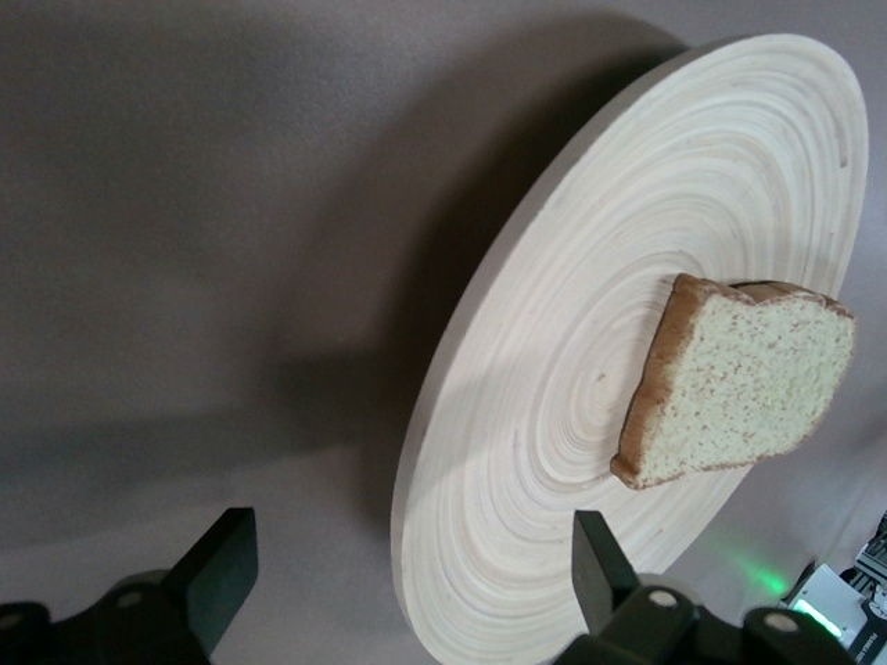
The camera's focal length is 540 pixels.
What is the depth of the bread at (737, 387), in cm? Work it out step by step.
Actual size ~ 11.2 cm
Endpoints: (708, 470), (776, 281)
Size in pixels = sqrt((776 - 708)**2 + (470 - 281)**2) = 201 px
Depth = focal length * actual size / size in pixels = 540 * 11.2 / 201 = 30.1 cm
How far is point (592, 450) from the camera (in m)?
0.281
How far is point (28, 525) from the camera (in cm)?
13.9
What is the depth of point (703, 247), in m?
0.257
